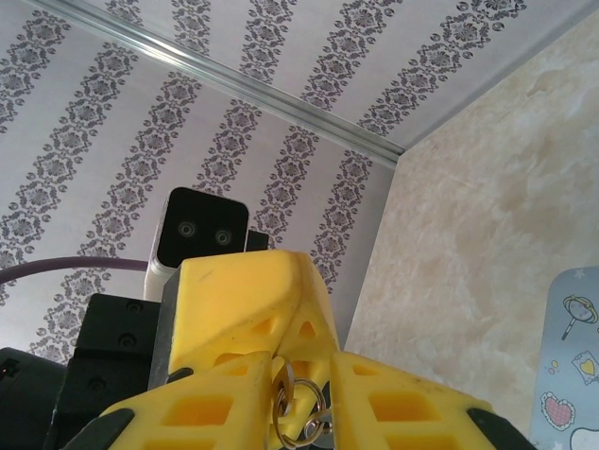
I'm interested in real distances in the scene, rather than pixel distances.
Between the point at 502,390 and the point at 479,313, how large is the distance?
83 mm

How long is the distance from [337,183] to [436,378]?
485mm

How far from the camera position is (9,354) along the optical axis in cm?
18.6

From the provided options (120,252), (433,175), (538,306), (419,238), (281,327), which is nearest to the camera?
(281,327)

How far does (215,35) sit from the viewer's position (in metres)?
0.689

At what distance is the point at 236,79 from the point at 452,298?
60.3 centimetres

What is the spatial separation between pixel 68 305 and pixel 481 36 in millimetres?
777

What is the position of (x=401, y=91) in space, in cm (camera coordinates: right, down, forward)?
(18.2, -24.0, 66.6)

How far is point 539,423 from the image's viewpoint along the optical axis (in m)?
0.197

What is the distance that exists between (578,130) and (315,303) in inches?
14.89

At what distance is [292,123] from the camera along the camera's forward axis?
81.1 centimetres

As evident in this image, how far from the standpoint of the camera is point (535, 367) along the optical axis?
296mm

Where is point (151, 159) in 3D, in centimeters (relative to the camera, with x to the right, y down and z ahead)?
(-28.8, -12.8, 72.2)

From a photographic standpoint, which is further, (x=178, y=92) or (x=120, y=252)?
(x=178, y=92)

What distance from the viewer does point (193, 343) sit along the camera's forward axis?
0.297 ft

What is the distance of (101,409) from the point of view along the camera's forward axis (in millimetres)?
125

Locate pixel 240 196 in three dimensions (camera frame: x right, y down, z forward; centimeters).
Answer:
(-11.9, -5.8, 75.2)

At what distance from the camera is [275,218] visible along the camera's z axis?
761 mm

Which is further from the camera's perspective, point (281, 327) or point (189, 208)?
point (189, 208)

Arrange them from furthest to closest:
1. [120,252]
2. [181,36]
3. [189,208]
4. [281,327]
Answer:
[181,36] > [120,252] > [189,208] > [281,327]

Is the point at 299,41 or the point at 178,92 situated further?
the point at 178,92

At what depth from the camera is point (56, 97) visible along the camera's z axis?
700 millimetres

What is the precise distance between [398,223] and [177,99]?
0.504 m
